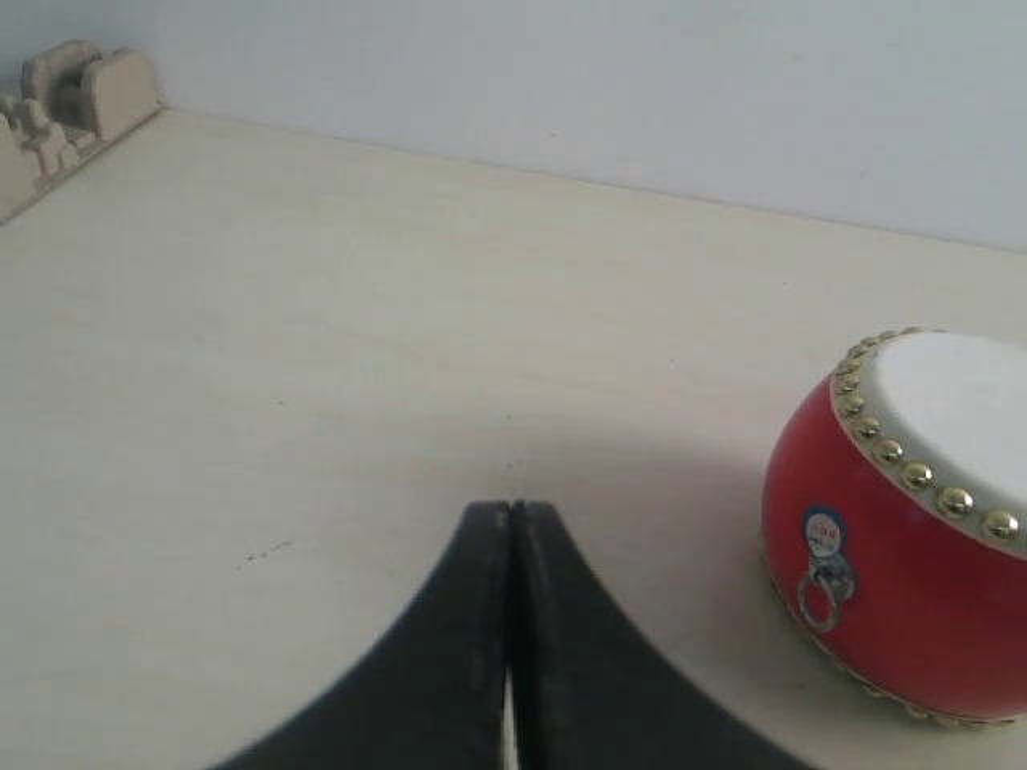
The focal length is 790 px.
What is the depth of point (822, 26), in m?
0.58
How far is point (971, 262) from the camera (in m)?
0.64
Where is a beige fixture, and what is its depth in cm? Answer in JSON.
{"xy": [64, 105], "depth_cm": 59.7}
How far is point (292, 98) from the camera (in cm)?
66.5
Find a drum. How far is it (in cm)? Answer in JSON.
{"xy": [907, 554], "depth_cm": 25.9}
